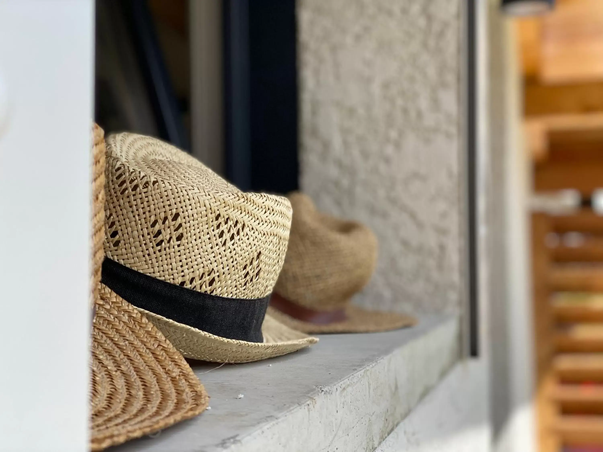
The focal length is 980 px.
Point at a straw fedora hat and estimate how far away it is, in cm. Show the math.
Location: (195, 252)
Endpoints: (111, 137), (271, 355)
Size in pixels = sqrt((271 - 111)^2 + (355 - 137)^2) = 270 px
Physical size ≈ 20.0 cm
Depth = focal length * physical size / size in pixels = 980 * 20.0 / 270 = 72.6 cm
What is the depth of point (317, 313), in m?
0.997
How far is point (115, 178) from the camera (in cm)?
71.2
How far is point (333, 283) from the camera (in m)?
0.990
